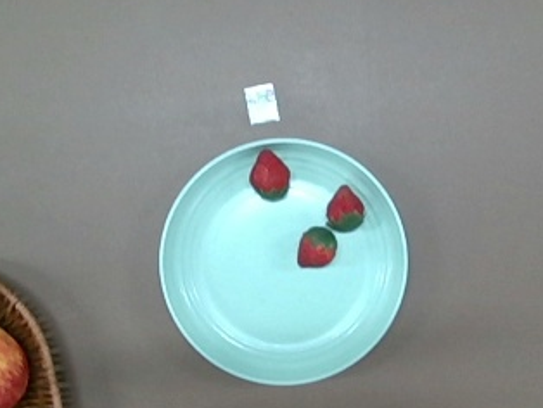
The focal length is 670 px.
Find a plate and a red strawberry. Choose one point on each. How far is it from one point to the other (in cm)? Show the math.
Plate: at (275, 322), depth ~ 55.7 cm
Red strawberry: at (317, 246), depth ~ 52.7 cm
Gap across the image ~ 7.1 cm
Depth gap = 55.7 - 52.7 = 3.0 cm
Straight-line distance = sqrt(gap across the image**2 + depth gap**2) = sqrt(7.1**2 + 3.0**2) = 7.7 cm
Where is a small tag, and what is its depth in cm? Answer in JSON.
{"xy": [260, 97], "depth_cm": 54.5}
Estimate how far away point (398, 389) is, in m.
0.57
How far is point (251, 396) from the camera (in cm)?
56.6
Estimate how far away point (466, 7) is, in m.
0.54
